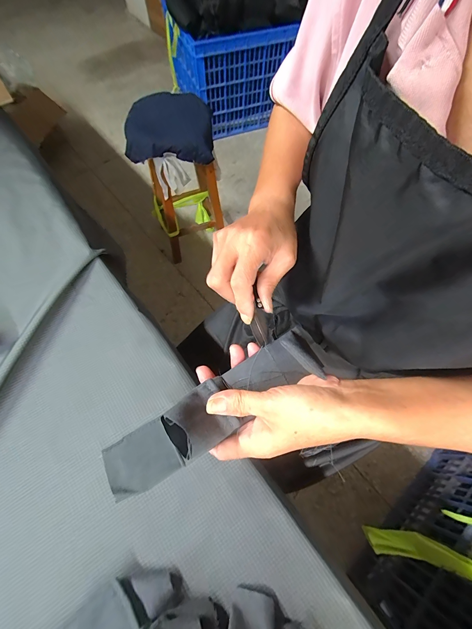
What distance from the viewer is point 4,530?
0.273m

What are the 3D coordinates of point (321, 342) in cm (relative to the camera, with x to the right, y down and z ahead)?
(11.4, 3.7, 35.0)

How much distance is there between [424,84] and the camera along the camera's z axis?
13.6 cm

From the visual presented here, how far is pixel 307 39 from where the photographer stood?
0.248 metres

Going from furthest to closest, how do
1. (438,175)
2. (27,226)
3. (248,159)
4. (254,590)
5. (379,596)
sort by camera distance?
(248,159)
(379,596)
(27,226)
(254,590)
(438,175)

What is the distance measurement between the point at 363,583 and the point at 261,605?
3.039 feet

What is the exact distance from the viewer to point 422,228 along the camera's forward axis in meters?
0.132

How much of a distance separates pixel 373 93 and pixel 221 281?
14.4 cm

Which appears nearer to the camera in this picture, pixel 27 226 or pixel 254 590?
pixel 254 590

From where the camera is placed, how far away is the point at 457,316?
16.2 cm

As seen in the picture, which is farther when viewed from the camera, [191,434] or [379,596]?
[379,596]

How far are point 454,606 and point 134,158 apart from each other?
4.600 ft

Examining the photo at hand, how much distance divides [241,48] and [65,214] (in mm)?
1545

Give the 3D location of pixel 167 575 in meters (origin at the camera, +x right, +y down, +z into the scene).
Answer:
(-0.064, 0.244, 0.246)

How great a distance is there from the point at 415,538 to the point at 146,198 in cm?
187.4

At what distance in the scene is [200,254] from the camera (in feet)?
4.958

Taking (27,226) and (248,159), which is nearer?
(27,226)

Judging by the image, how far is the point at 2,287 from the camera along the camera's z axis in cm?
40.2

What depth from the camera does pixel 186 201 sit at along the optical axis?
1.298 metres

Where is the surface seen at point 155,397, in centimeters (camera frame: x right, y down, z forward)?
(-10.3, 10.6, 33.4)

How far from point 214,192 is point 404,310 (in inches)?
38.90

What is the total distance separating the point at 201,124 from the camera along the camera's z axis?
85.6 centimetres

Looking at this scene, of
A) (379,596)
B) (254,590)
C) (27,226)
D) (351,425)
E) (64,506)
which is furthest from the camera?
(379,596)
